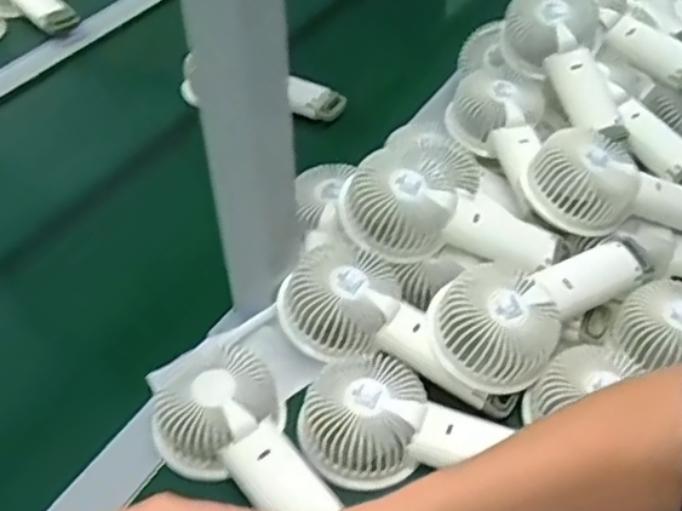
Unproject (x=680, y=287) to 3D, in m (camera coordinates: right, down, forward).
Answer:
(0.257, 0.024, 0.540)

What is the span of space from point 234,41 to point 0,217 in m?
0.550

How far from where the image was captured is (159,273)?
937 millimetres

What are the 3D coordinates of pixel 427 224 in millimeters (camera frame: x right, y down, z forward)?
(64, -23, 533)

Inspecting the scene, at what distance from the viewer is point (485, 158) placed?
640mm

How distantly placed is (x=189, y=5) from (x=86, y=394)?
65.2 cm

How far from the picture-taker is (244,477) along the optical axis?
1.470 ft

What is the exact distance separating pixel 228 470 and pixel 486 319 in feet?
0.642

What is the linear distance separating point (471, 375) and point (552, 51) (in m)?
0.315

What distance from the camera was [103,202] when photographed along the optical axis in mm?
888

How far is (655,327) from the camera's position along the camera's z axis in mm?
506

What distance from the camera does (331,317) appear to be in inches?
19.79

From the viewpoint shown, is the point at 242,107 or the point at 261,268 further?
the point at 261,268

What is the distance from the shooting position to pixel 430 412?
0.469 metres

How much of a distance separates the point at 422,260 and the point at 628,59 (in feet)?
0.983

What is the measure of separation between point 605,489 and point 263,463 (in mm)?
205

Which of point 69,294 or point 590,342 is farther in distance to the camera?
point 69,294

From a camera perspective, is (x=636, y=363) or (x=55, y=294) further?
(x=55, y=294)

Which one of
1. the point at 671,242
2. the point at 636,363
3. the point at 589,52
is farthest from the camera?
the point at 589,52

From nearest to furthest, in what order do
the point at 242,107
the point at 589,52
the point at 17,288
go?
the point at 242,107, the point at 589,52, the point at 17,288

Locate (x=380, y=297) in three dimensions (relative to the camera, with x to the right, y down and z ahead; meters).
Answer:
(0.028, 0.030, 0.506)

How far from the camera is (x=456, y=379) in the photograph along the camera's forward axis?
49.2 centimetres

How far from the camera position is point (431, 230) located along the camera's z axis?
53.4cm
